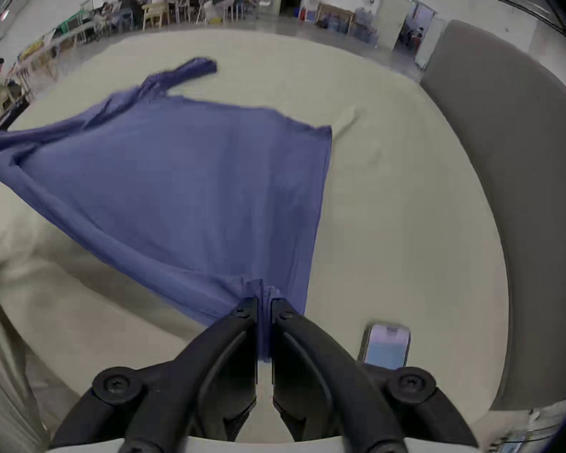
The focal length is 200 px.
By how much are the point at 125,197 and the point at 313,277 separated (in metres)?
0.25

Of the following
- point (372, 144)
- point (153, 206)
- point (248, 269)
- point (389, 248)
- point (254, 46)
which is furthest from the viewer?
point (254, 46)

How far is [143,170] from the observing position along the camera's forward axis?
0.19 metres

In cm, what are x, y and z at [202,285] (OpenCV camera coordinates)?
(-8.6, 6.5, 20.5)

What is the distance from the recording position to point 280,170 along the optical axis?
0.705ft

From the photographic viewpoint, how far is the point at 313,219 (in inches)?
8.94

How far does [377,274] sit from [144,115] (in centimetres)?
42.8

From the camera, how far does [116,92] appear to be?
0.36m

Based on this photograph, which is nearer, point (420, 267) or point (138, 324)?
point (138, 324)

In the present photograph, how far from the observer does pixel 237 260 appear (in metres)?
0.21

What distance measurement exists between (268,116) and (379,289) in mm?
297

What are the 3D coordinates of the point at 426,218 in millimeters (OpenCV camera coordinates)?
(276, -12, 332)

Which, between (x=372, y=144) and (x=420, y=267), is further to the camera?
(x=372, y=144)

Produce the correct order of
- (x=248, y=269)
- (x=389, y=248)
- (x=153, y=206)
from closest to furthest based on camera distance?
(x=153, y=206) < (x=248, y=269) < (x=389, y=248)

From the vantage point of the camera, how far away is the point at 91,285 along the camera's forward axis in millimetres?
184

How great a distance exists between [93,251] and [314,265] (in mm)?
301

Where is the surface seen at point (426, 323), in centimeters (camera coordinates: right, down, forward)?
(22.2, 14.9, 24.4)

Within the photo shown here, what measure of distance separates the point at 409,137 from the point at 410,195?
0.23 meters

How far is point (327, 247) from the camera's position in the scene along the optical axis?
26.9 centimetres

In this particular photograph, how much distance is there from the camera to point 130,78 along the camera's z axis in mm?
399

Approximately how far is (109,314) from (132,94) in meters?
0.48

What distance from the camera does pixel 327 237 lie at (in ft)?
0.90

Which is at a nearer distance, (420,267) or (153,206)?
(153,206)
